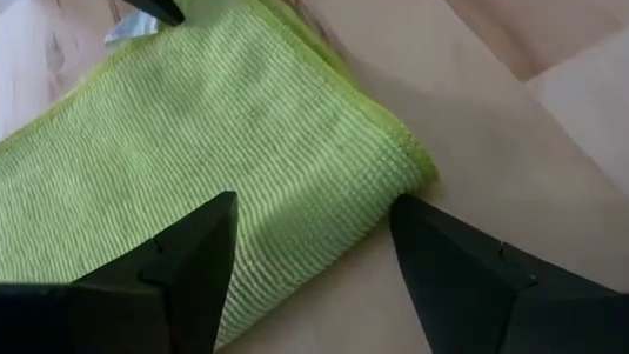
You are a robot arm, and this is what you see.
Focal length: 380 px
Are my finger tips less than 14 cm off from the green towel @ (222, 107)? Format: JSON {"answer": true}
